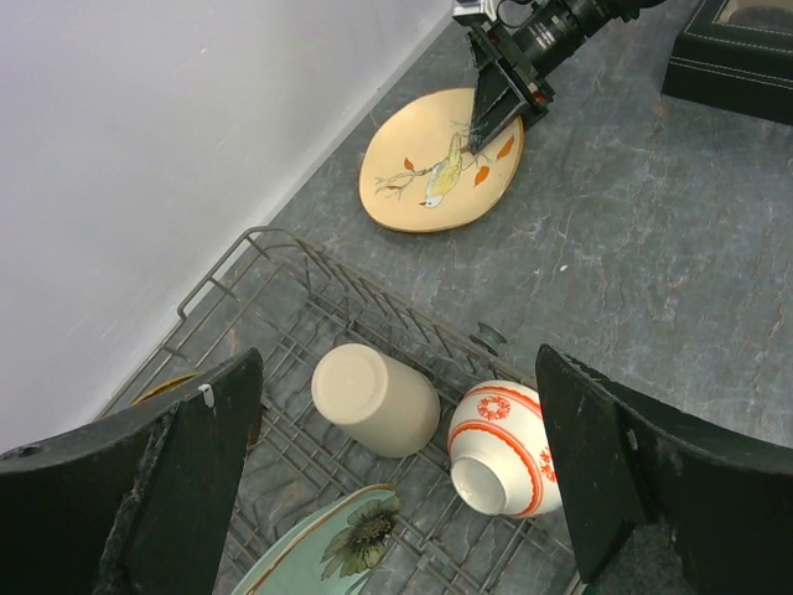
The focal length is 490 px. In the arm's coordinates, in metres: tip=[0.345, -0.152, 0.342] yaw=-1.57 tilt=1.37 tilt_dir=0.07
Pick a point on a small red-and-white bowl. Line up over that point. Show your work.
Small red-and-white bowl: pixel (502, 464)
Going straight down, the gripper lands at: (498, 468)
Gap right in the image: about 0.003 m
Gap up in the image: about 0.003 m
Image right, in the arm's axes = (cos(yaw), sin(yaw)) = (cos(-1.57), sin(-1.57)) = (0.001, -1.000)
Image up, in the arm's axes = (-sin(yaw), cos(yaw)) = (1.000, 0.001)
Move = gap right * image right + gap up * image up = 0.003 * (0.001, -1.000) + 0.003 * (1.000, 0.001) = (0.003, -0.003) m
Goal = tip + move = (0.345, -0.152) + (0.003, -0.003) = (0.348, -0.155) m
Length of the move = sqrt(0.003^2 + (-0.003)^2) = 0.004 m
Lined up before moving (within 0.02 m)? 0.004 < 0.02, so yes
